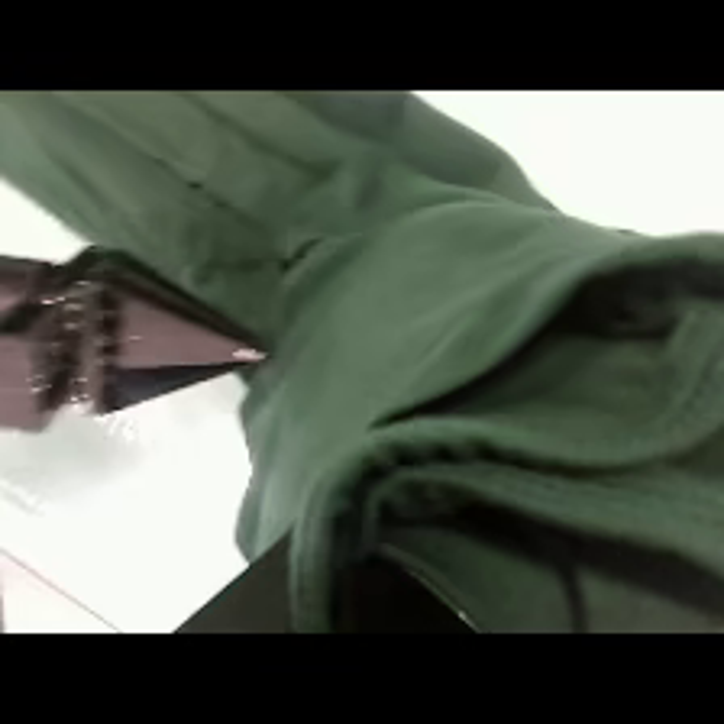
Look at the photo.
Depth of the spot at column 21, row 538 from the viewer?
A) 1021 mm
B) 262 mm
C) 649 mm
D) 413 mm
Answer:
C
How far is it from the spot at column 195, row 557 over to the spot at column 541, row 176?
A) 337 mm
B) 170 mm
C) 86 mm
Answer:
A
i need the depth for the spot at column 227, row 509
A) 469 mm
B) 313 mm
C) 703 mm
D) 1054 mm
Answer:
A
Given the spot at column 182, row 593 and the spot at column 615, row 205, return the one farther from the camera.
A) the spot at column 615, row 205
B) the spot at column 182, row 593
Answer:
B
How far does the spot at column 541, row 176 lie from the point of view of this shot?
A) 293 mm
B) 150 mm
Answer:
A
